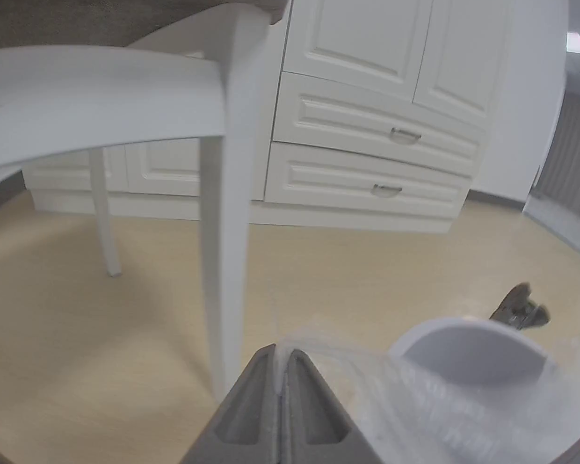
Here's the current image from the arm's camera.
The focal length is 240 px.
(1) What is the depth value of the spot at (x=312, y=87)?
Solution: 561 mm
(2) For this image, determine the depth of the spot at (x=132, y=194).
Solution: 627 mm
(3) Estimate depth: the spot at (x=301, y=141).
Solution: 635 mm
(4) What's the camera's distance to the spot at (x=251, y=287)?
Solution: 512 mm
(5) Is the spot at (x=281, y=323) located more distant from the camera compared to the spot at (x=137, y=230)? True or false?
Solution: false
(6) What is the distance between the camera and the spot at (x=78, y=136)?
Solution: 64 mm
